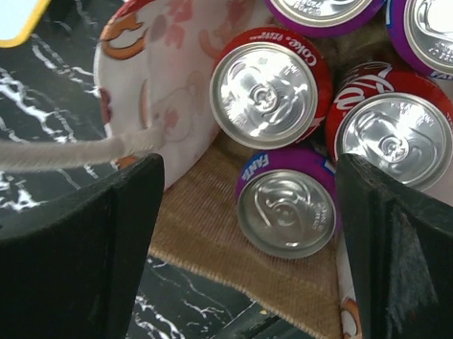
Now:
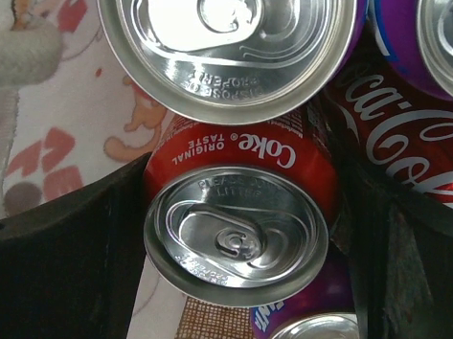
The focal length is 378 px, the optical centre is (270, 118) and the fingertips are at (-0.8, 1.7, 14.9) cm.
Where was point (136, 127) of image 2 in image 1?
[217, 35]
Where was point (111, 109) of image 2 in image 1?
[214, 14]
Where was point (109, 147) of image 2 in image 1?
[201, 35]
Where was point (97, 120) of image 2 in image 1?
[205, 14]
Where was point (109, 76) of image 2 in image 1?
out of view
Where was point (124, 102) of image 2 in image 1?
[221, 16]
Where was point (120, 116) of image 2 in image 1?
[215, 22]
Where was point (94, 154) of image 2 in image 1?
[194, 32]
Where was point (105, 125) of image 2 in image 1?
[206, 21]
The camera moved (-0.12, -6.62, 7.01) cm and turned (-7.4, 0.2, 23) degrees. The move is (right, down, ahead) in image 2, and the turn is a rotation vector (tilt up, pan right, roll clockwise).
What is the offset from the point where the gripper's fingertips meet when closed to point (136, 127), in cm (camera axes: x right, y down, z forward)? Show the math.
In image 1: (217, 35)
Lens distortion: small
Without the rotation = (217, 35) rotated by (7.4, -0.2, -23) degrees = (175, 12)
Shift in y = 12 - 127 = -115 px
Pixels from centre = 12 - 118 = -106 px
Depth = (focal length * move down - pixels from centre * move ahead) / shift = (378 * (-6.62) - (-106) * 7.01) / (-115) = (-2502.36 - (-743.06)) / (-115) = -1759.3 / (-115) = 15.3 cm
Right of the camera = (x - centre x) * depth / focal length = (136 - 270) * 15.3 / 378 = -5.4 cm
Down from the camera = (y - centre y) * depth / focal length = (127 - 118) * 15.3 / 378 = 0.4 cm
From the fingertips = (right, down, depth) - fingertips = (-5.4, 0.4, 15.3) - (-0.8, 1.7, 14.9) = (-4.6, -1.3, 0.4) cm
Is that point where the fingertips would close? maybe
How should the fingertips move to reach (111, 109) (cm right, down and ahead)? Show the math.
In image 1: (214, 14)
Lens distortion: small
Without the rotation = (214, 14) rotated by (7.4, -0.2, -23) degrees = (163, -7)
Shift in y = -7 - 109 = -116 px
Pixels from centre = -7 - 118 = -125 px
Depth = (focal length * move down - pixels from centre * move ahead) / shift = (378 * (-6.62) - (-125) * 7.01) / (-116) = (-2502.36 - (-876.25)) / (-116) = -1626.11 / (-116) = 14.0 cm
Right of the camera = (x - centre x) * depth / focal length = (111 - 270) * 14.0 / 378 = -5.9 cm
Down from the camera = (y - centre y) * depth / focal length = (109 - 118) * 14.0 / 378 = -0.3 cm
From the fingertips = (right, down, depth) - fingertips = (-5.9, -0.3, 14.0) - (-0.8, 1.7, 14.9) = (-5.1, -2.0, -0.9) cm
Is that point where the fingertips would close? no
